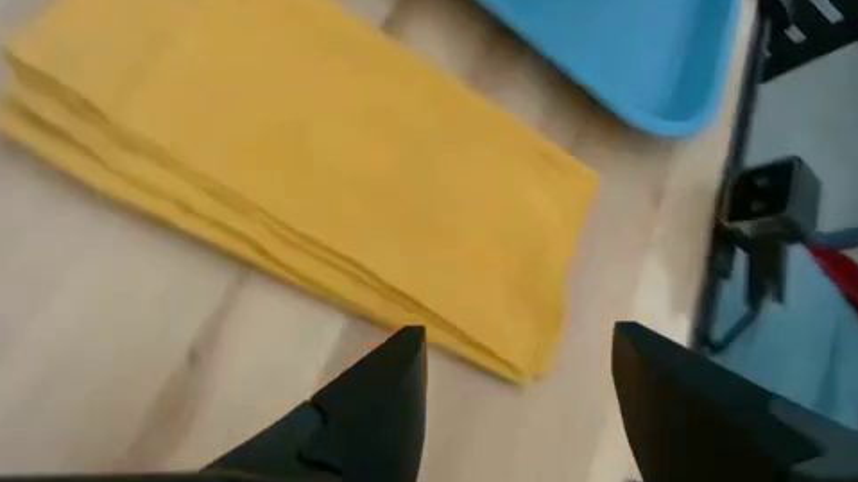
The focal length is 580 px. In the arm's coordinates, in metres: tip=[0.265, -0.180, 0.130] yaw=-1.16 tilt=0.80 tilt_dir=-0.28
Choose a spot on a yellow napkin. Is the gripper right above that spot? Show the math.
Yellow napkin: pixel (219, 101)
Going straight down, the gripper lands at: (295, 363)
Offset right in the picture ~ -0.037 m
Offset up in the picture ~ 0.095 m
Picture right, in the arm's axes = (cos(yaw), sin(yaw)) = (cos(-1.16), sin(-1.16)) = (0.399, -0.917)
Picture up, in the arm's axes = (-sin(yaw), cos(yaw)) = (0.917, 0.399)
Move = offset right * picture right + offset up * picture up = -0.037 * (0.399, -0.917) + 0.095 * (0.917, 0.399) = (0.072, 0.072) m
New position = tip + move = (0.265, -0.180) + (0.072, 0.072) = (0.337, -0.108) m
Length of the move = sqrt(0.072**2 + 0.072**2) = 0.102 m
Lined up (within 0.02 m)? 0.102 >= 0.02, so no
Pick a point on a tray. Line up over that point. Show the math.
Tray: pixel (618, 0)
Going straight down, the gripper lands at: (295, 363)
Offset right in the picture ~ 0.185 m
Offset up in the picture ~ 0.224 m
Picture right, in the arm's axes = (cos(yaw), sin(yaw)) = (cos(-1.16), sin(-1.16)) = (0.399, -0.917)
Picture up, in the arm's axes = (-sin(yaw), cos(yaw)) = (0.917, 0.399)
Move = offset right * picture right + offset up * picture up = 0.185 * (0.399, -0.917) + 0.224 * (0.917, 0.399) = (0.279, -0.080) m
New position = tip + move = (0.265, -0.180) + (0.279, -0.080) = (0.544, -0.260) m
Length of the move = sqrt(0.279**2 + (-0.080)**2) = 0.290 m
Lined up to begin with (within 0.02 m)? 0.290 >= 0.02, so no
